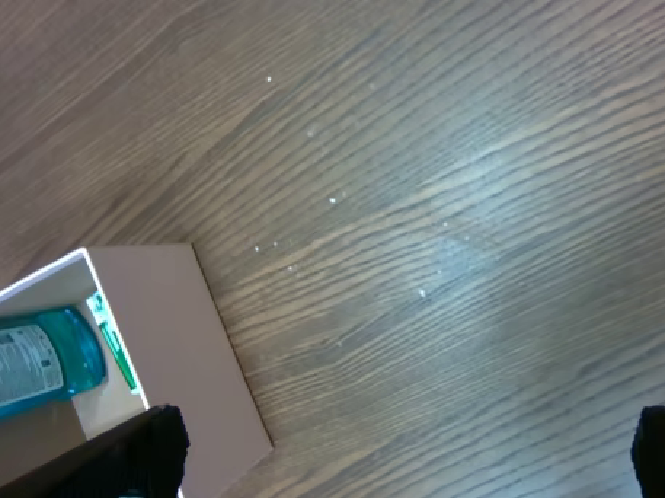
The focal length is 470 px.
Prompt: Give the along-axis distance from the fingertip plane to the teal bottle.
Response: 221 millimeters.

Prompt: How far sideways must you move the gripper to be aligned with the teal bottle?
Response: 296 millimeters to the left.

